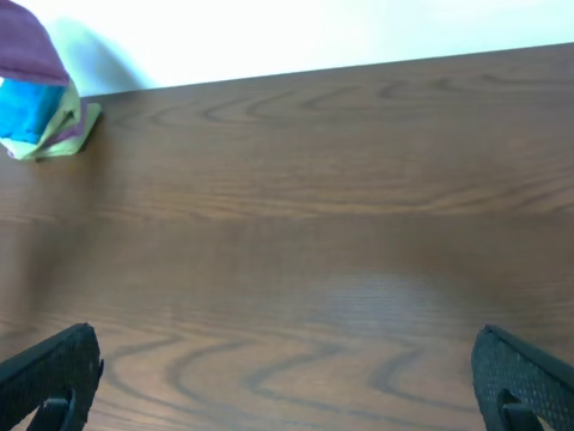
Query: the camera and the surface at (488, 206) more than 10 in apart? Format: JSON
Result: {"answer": true}
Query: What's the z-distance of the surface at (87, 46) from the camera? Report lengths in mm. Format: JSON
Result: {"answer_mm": 818}
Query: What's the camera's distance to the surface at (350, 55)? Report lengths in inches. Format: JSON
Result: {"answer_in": 29.4}
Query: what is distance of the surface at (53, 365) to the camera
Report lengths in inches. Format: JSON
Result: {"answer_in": 3.0}
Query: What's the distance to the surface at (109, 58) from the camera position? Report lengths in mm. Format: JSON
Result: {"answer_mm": 834}
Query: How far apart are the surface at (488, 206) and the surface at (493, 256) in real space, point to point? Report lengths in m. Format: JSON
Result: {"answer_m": 0.074}
